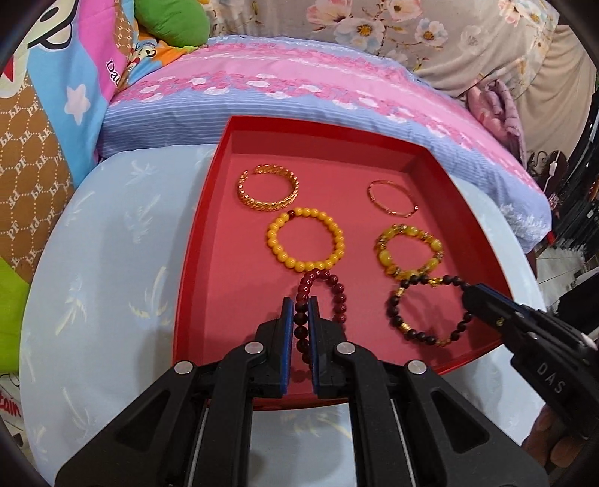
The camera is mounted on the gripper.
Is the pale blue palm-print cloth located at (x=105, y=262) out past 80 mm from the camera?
Yes
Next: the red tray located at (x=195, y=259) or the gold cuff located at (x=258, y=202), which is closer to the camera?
The red tray
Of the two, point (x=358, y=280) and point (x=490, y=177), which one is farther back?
Point (x=490, y=177)
